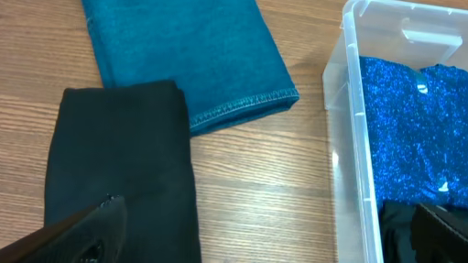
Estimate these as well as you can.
<question>How far ahead of the fingertips, along the gripper's axis, is the container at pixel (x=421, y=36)? Give it in cm.</question>
<answer>32.2 centimeters</answer>
<question>How far forward of the tool tip is the black garment at pixel (x=120, y=148), along the tool axis? Give it in cm.</question>
<answer>18.2 centimeters</answer>
<question>Does the container lie on the left-hand or right-hand side of the gripper?</question>
<answer>right</answer>
<question>Before grasping the black garment at pixel (x=120, y=148), should you move the gripper right?</question>
<answer>no</answer>
<question>Looking down from my wrist, is the blue cloth at pixel (x=177, y=27) off to my left?</question>
<answer>yes</answer>
<question>How far off is the blue cloth at pixel (x=177, y=27) from whoever took this picture? Give it in cm.</question>
<answer>38.8 centimeters</answer>
